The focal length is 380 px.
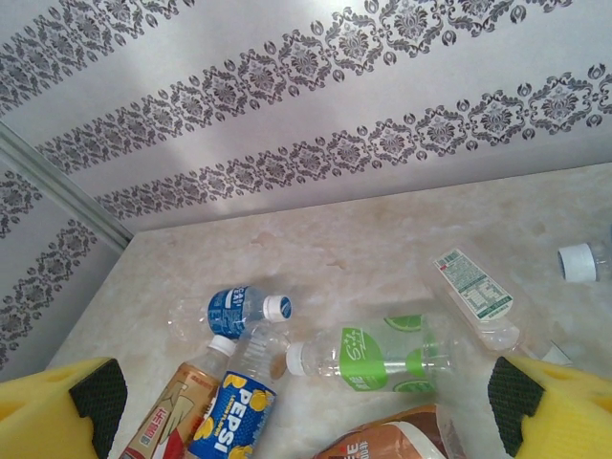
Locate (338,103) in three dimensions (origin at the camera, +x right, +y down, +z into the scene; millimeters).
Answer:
(38, -156, 452)

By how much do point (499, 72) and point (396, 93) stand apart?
10.4 cm

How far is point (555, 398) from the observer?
0.233ft

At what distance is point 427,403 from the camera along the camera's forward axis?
32.6 cm

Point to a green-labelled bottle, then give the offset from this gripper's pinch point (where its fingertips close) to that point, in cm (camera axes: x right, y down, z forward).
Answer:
(373, 357), offset (5.6, 6.8, 22.1)

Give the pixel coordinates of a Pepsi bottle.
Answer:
(230, 416)

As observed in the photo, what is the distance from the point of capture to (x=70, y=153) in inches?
26.05

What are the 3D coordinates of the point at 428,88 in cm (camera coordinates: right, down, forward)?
(13.3, -15.8, 40.7)

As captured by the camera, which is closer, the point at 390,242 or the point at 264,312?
the point at 264,312

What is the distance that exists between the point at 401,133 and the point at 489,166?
0.12 meters

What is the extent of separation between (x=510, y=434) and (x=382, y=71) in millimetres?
392

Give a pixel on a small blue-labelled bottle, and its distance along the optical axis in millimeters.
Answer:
[234, 310], 428 millimeters

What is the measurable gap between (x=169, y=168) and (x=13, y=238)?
31.9 cm

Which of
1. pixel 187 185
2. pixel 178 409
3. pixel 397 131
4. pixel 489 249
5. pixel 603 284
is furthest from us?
pixel 187 185

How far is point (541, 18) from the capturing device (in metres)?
0.33

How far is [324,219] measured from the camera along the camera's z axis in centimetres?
54.8

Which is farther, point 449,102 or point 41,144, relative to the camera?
point 41,144

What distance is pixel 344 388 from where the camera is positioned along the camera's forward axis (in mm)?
370

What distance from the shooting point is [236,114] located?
0.50 m

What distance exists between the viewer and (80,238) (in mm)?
766
